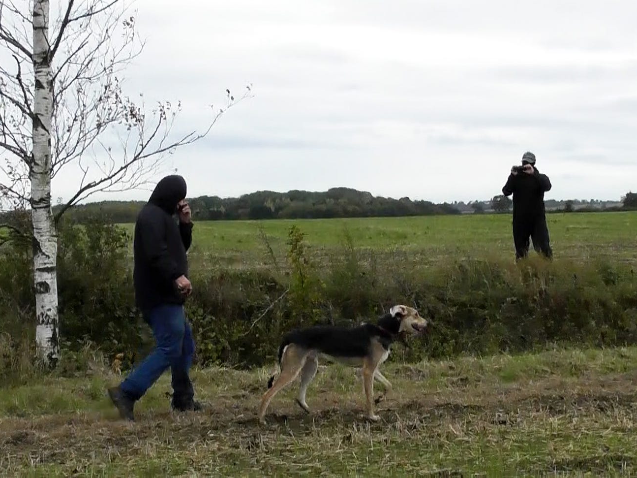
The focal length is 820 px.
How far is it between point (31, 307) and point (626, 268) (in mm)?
11117

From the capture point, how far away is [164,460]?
258 inches

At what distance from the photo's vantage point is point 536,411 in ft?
26.2

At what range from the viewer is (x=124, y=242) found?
15.0 meters

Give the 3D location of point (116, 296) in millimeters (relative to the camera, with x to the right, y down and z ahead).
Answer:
(-3635, 1026, 14701)

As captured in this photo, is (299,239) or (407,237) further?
(407,237)

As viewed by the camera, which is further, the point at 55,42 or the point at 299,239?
the point at 299,239

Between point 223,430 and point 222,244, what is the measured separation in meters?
15.8

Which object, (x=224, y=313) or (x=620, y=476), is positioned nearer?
(x=620, y=476)

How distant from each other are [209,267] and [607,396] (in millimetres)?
9216

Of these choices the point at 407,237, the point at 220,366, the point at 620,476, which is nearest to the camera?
the point at 620,476

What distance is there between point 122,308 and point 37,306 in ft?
9.36

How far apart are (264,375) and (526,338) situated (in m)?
5.43

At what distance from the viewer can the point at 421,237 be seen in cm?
2801

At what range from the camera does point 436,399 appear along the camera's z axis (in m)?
8.83

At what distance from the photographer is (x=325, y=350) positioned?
8462 millimetres

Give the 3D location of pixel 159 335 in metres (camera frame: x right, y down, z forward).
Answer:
(-1.61, 0.98, 8.29)

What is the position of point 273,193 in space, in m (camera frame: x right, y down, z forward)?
(-2.05, -2.07, 37.51)

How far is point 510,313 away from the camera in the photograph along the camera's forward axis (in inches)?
584

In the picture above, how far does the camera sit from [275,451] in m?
6.86

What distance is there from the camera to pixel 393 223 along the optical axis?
3632 cm

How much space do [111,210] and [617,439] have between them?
10732 mm

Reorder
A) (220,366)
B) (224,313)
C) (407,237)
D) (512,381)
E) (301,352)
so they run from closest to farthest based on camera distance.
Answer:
(301,352)
(512,381)
(220,366)
(224,313)
(407,237)
